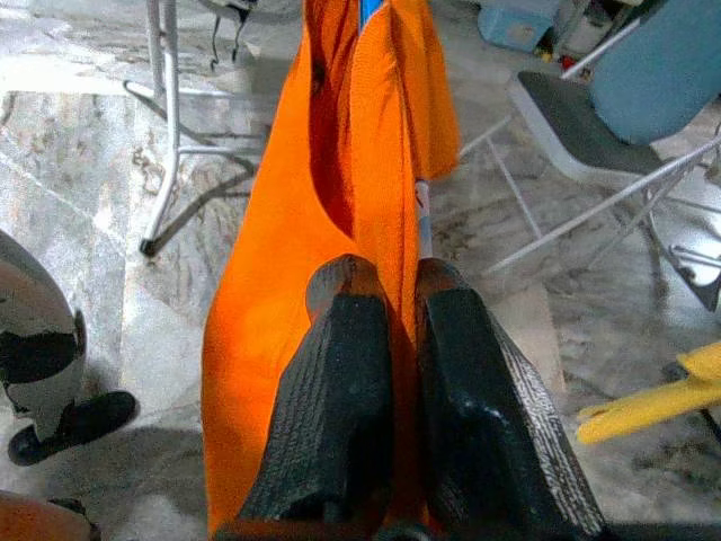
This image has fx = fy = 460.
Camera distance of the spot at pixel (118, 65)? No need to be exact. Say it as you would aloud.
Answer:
one hundred thirty-three centimetres
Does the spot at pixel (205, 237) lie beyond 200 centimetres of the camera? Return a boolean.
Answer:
false
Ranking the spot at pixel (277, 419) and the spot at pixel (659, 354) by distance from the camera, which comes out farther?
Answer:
the spot at pixel (659, 354)
